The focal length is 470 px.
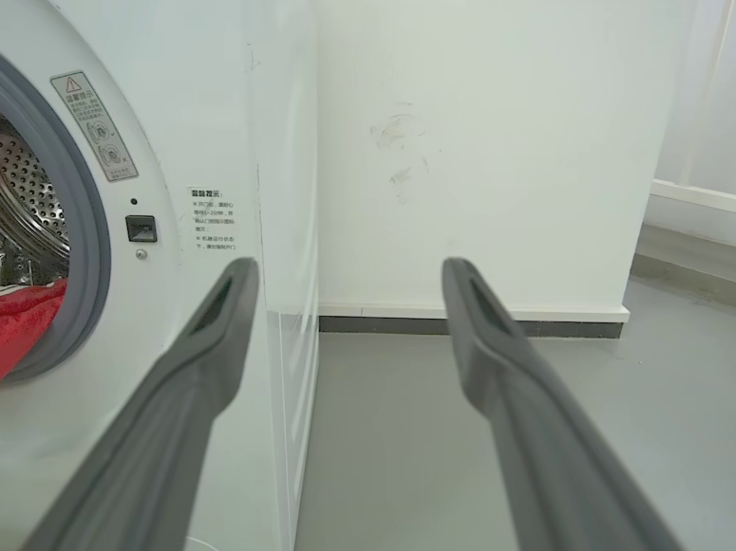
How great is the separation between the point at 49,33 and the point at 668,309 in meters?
1.390

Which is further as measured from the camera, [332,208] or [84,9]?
[332,208]

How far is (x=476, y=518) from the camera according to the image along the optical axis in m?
0.701

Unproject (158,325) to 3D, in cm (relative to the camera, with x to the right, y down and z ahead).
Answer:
(-18.4, 4.4, 40.8)

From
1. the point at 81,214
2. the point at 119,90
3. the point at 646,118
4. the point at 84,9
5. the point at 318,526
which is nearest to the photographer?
the point at 84,9

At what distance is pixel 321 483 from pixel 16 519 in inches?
15.68

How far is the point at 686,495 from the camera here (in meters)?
0.748

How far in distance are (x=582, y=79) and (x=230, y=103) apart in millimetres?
786

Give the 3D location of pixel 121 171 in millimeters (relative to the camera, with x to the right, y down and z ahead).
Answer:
(-188, -80, 346)

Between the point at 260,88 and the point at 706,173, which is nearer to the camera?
the point at 260,88

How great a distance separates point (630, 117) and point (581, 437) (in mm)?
1004

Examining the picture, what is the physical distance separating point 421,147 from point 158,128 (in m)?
0.672

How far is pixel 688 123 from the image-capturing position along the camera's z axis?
4.528 ft

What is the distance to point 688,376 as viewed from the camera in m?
1.009

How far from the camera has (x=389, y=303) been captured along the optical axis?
1.074 meters

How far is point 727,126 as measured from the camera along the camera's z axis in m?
1.332

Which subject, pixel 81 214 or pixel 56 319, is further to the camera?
pixel 56 319

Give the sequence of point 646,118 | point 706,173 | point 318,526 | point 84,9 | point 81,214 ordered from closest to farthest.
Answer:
point 84,9 → point 81,214 → point 318,526 → point 646,118 → point 706,173

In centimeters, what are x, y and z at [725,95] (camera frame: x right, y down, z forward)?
(99.1, -50.1, 130.4)

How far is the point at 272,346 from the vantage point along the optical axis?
16.14 inches

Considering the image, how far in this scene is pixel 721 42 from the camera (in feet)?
4.124

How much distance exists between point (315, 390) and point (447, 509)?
331 mm

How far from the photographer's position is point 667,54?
853 mm
